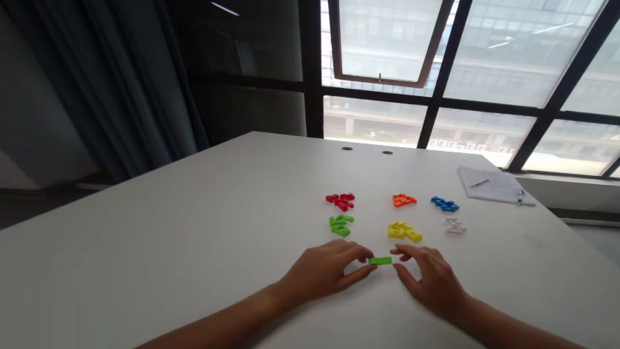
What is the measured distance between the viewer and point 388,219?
539 mm

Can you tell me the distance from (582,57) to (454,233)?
5.957 feet

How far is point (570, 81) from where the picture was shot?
1.128 metres

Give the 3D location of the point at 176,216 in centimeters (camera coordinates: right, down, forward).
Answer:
(-35.5, 16.4, 78.5)

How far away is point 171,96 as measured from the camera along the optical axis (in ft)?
5.938

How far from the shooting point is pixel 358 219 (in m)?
0.555

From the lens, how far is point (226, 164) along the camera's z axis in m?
0.868

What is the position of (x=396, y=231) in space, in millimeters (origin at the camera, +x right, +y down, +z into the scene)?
(188, 169, 471)

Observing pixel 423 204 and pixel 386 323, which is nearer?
pixel 386 323

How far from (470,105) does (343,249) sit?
163.6cm

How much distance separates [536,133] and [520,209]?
1.488 metres

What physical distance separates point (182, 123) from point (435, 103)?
5.575ft

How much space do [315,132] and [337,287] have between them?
1601 millimetres

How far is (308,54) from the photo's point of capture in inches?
61.40

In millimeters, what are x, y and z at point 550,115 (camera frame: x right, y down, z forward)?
(1676, -585, 1266)

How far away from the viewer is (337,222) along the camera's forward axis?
0.534 meters

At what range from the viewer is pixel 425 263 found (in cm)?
28.6

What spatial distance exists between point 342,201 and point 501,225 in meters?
0.432

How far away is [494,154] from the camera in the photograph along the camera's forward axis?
168.6 cm
